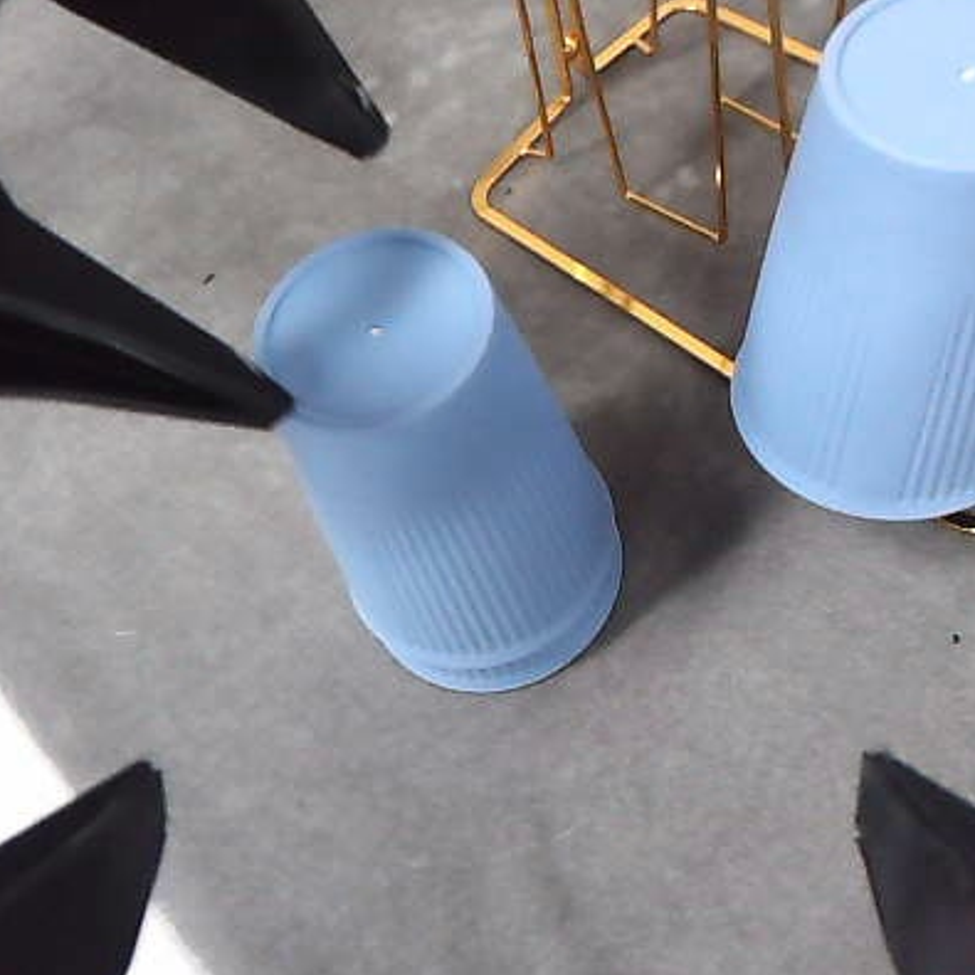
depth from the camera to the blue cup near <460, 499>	26.0 centimetres.
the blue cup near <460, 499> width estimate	6.5 centimetres.
